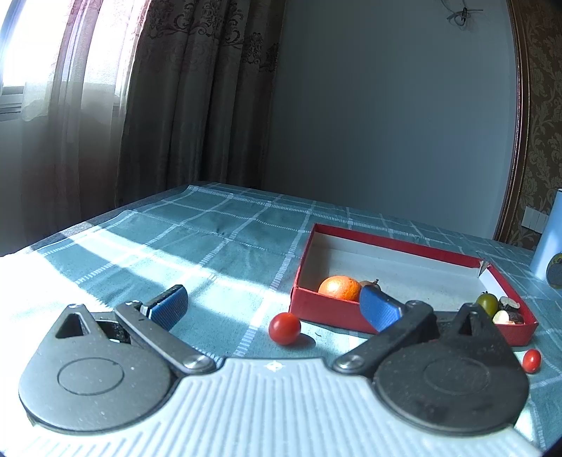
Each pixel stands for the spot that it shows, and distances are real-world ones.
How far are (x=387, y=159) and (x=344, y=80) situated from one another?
0.438 metres

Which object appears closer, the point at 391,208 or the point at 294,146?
the point at 391,208

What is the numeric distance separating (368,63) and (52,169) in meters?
1.330

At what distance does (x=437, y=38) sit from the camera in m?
0.835

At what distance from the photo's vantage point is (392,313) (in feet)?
0.321

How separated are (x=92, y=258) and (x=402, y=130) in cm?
121.3

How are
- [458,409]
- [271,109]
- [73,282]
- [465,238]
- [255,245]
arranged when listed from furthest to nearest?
[271,109] → [465,238] → [255,245] → [73,282] → [458,409]

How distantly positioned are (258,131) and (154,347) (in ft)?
4.330

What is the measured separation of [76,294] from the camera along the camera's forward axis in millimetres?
191

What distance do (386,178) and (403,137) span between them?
0.676 feet

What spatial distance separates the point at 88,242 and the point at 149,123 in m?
0.633

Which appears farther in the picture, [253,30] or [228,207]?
[253,30]

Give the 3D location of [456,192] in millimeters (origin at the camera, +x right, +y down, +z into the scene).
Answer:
(822, -141, 976)

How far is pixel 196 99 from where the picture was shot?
0.800 m

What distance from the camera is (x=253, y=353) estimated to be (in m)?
0.181

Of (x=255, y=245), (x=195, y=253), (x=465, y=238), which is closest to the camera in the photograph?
(x=195, y=253)

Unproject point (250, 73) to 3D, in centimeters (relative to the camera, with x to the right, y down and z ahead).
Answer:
(-11.2, -70.2, 109.0)

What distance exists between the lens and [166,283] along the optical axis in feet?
0.803

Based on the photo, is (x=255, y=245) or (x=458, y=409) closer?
(x=458, y=409)

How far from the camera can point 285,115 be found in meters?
1.276

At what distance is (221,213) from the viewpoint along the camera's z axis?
47.4 centimetres

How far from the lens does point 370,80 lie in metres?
1.051

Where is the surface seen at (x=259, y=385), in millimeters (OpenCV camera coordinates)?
(-4, 38, 52)
